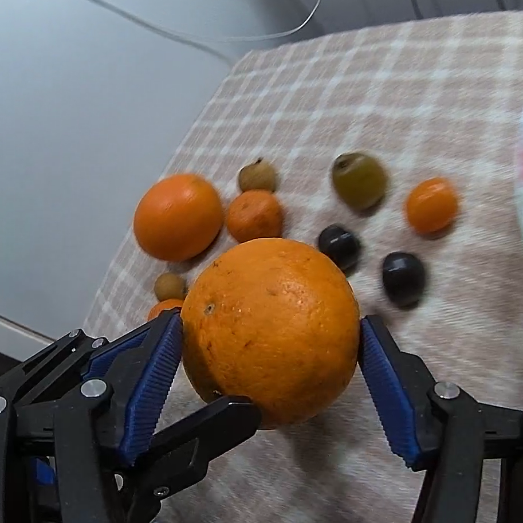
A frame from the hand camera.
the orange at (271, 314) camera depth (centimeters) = 10.3
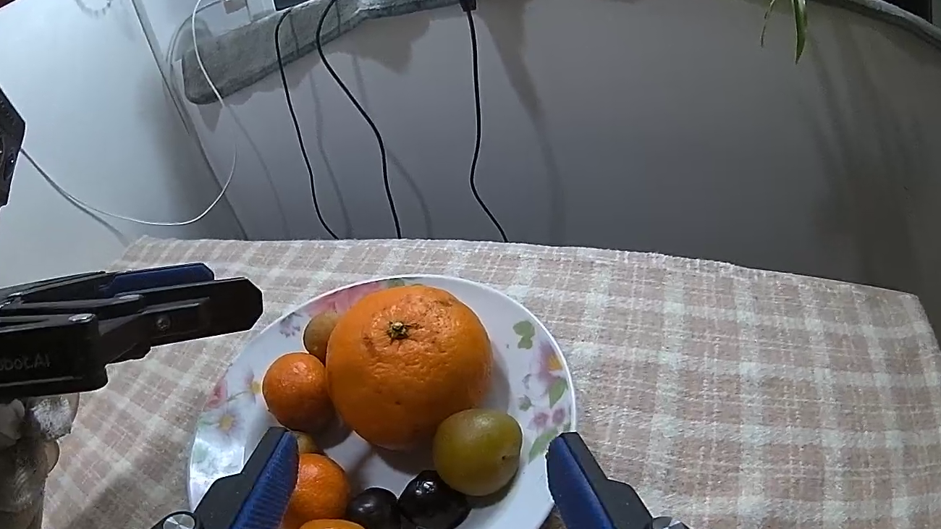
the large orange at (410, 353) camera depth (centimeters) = 16.7
